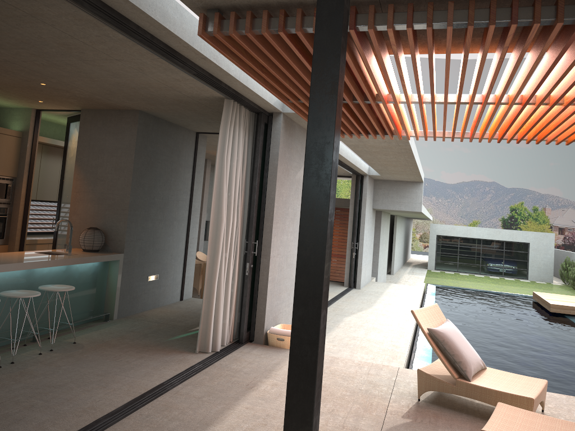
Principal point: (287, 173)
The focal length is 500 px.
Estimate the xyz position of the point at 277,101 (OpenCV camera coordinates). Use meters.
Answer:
(-0.13, -0.91, 6.23)

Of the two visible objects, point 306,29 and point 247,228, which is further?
point 247,228

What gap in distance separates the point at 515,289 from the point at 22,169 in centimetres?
2160

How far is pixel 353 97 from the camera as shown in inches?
193

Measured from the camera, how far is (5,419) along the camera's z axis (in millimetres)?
3582

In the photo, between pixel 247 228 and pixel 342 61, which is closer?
pixel 342 61

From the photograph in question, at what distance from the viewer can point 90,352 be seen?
5307 millimetres

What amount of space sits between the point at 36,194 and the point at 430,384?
6.85 meters

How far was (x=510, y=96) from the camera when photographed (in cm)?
441

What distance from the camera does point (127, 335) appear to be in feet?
19.9

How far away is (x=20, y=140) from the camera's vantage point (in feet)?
25.1

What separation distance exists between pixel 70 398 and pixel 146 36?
298 centimetres

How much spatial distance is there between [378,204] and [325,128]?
45.2 feet

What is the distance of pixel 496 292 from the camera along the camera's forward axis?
52.8 feet

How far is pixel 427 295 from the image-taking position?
14.0 m

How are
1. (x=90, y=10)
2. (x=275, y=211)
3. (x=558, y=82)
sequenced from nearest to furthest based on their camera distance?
(x=90, y=10)
(x=558, y=82)
(x=275, y=211)

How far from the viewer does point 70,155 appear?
7.96m

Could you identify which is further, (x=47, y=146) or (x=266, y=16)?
(x=47, y=146)

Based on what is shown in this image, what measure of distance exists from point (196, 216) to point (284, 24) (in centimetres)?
629

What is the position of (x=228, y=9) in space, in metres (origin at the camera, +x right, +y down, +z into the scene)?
(-0.39, -1.09, 3.28)

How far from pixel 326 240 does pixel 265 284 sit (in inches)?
174

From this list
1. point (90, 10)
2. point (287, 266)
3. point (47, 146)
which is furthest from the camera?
point (47, 146)

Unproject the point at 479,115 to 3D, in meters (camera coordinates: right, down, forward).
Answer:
(1.90, -0.57, 4.91)
